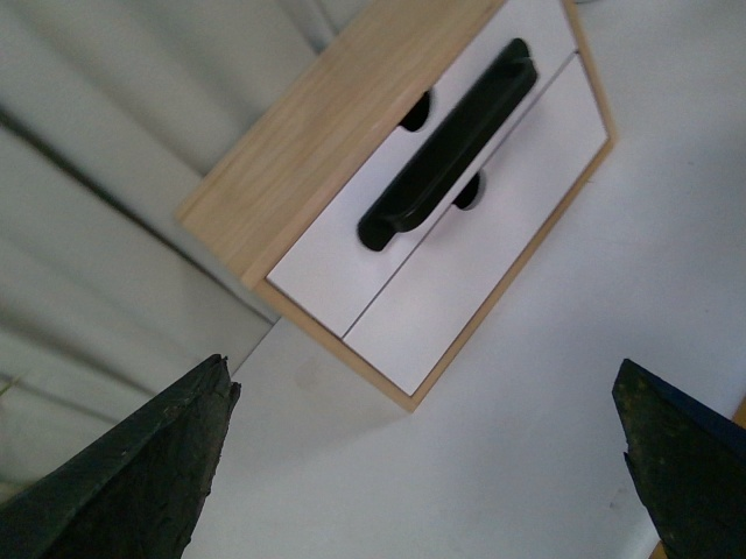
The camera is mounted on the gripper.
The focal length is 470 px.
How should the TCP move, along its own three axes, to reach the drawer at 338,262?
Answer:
left by 1.3 in, down by 3.3 in, forward by 8.5 in
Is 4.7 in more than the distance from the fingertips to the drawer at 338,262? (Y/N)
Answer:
N
